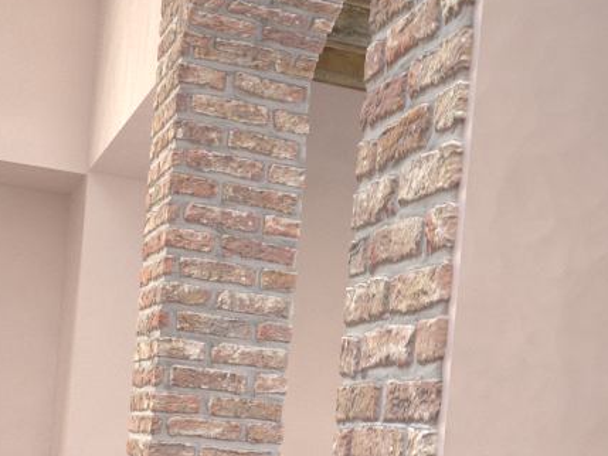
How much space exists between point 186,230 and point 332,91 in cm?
279

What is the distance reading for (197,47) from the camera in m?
3.97

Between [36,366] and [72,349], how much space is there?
709 millimetres

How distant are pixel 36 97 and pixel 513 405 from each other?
475cm

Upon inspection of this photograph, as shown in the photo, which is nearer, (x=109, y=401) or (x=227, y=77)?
(x=227, y=77)

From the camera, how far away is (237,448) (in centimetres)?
385

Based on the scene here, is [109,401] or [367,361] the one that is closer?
[367,361]

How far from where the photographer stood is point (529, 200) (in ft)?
5.77

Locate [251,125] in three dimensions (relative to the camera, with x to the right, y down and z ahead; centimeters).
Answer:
(-15, -29, 399)

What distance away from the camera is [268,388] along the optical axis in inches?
154

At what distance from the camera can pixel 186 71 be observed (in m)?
3.96

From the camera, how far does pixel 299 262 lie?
641 cm

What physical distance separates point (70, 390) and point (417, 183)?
172 inches

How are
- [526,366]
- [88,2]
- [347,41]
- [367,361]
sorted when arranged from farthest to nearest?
[88,2], [347,41], [367,361], [526,366]

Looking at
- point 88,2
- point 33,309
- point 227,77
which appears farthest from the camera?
point 33,309

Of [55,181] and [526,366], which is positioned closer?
[526,366]

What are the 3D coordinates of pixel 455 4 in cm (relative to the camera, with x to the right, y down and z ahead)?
(21, -30, 183)

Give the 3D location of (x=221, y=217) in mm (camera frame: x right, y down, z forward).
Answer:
(-236, -22, 3929)

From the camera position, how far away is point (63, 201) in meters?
6.82

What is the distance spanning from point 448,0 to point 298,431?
182 inches

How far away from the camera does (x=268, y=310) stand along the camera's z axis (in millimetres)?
3930

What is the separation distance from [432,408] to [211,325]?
2214mm

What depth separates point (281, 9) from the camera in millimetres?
3862
